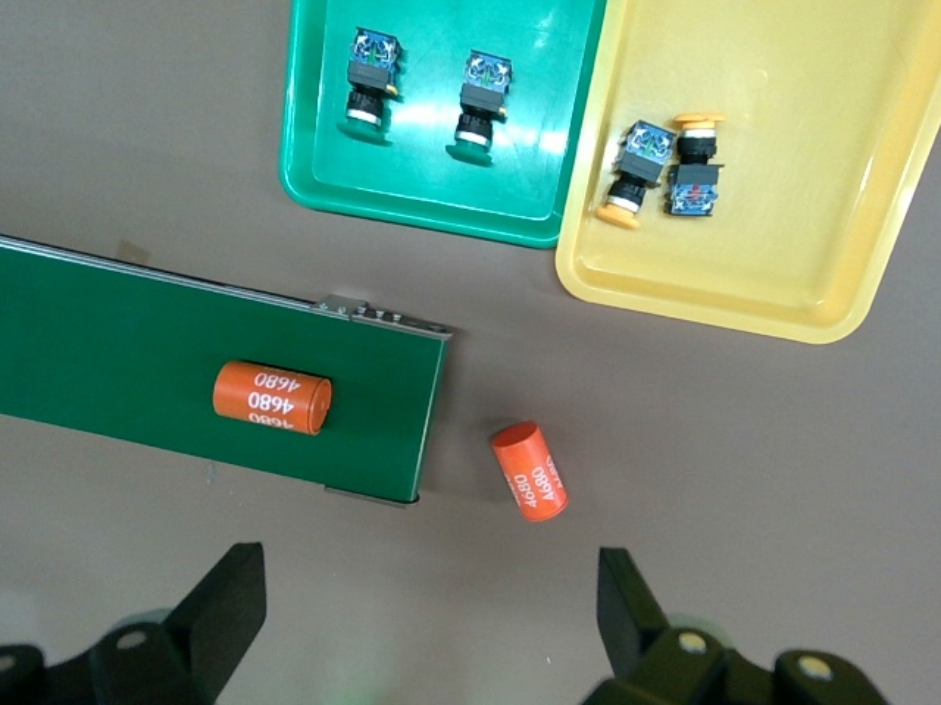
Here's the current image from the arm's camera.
width (the orange cylinder at (262, 395)): 4.4 centimeters
the green tray at (406, 182) z-depth: 49.0 centimeters
the orange cylinder at (262, 395) depth: 44.7 centimeters
the orange cylinder at (262, 395) actual length: 8.9 centimeters
